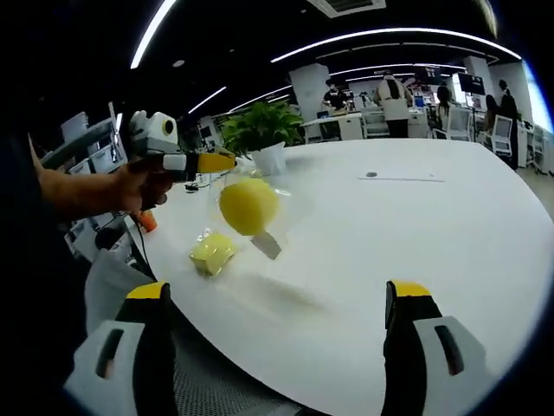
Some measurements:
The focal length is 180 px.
(1) Can I get the width of the yellow silicone block at <248, 203>?
a) 2 inches
b) 3 inches
Solution: b
(2) How much distance separates the camera from the yellow silicone block at <248, 203>?
a) 9 inches
b) 2 inches
c) 1 inch
d) 4 inches
Solution: a
(3) How far is the potted plant at <260, 132> to the yellow silicone block at <248, 203>?
a) 3 inches
b) 6 inches
c) 11 inches
d) 21 inches
Solution: d
